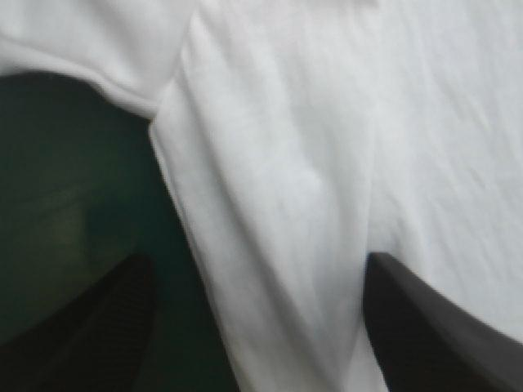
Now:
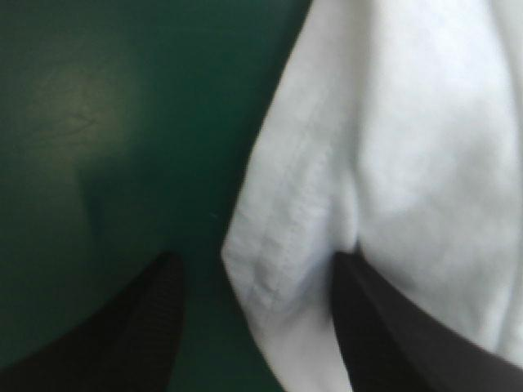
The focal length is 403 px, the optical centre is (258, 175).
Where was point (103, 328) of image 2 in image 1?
on the gripper
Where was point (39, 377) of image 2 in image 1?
on the gripper
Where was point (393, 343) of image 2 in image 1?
on the gripper
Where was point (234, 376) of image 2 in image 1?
out of view
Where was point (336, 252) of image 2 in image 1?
on the gripper
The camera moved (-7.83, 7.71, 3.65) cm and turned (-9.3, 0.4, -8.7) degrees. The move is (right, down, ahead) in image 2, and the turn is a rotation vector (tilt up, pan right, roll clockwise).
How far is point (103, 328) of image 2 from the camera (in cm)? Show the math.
In image 1: it moves with the camera, so can't triangulate
Estimated depth ≈ 7.8 cm
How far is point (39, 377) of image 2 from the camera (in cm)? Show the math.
In image 1: it moves with the camera, so can't triangulate
Estimated depth ≈ 6.1 cm
